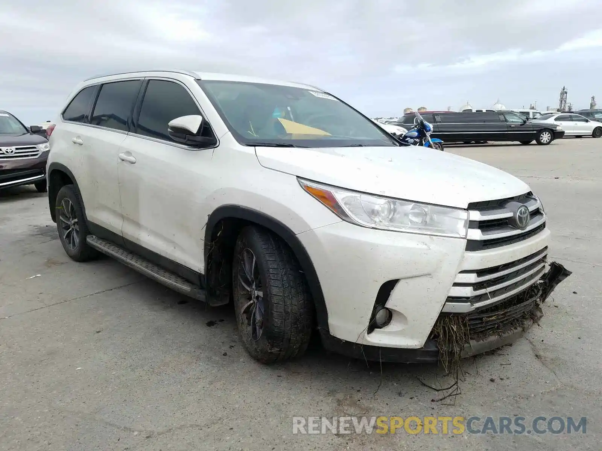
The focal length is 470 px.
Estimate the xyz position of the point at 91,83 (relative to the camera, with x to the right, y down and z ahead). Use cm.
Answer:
(-209, -141, 473)

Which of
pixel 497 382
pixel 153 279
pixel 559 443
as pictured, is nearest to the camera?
pixel 559 443

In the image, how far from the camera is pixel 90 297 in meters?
3.98

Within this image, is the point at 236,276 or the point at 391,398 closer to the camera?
the point at 391,398

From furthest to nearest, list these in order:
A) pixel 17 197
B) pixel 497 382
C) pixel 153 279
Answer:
pixel 17 197
pixel 153 279
pixel 497 382

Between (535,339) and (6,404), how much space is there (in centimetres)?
318

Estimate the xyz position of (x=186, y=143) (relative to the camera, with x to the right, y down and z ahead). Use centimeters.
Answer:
(-76, -55, 315)

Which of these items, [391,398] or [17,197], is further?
[17,197]

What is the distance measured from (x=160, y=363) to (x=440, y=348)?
1655 millimetres

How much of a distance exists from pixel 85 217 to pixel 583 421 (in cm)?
416

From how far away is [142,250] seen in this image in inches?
144

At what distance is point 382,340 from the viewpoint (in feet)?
7.74

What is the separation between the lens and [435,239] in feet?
7.38

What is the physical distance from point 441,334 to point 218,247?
1.43 meters

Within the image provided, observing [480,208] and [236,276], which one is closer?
[480,208]

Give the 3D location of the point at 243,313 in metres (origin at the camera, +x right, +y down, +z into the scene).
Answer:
(-0.36, 0.55, 2.97)

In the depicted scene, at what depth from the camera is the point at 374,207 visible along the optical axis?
90.1 inches

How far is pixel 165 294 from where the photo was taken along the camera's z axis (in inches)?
159

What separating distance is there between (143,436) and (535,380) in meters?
2.11

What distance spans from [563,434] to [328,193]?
1.59 metres

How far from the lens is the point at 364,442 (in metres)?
2.19

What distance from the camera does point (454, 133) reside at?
1934cm

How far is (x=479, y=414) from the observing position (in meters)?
2.38
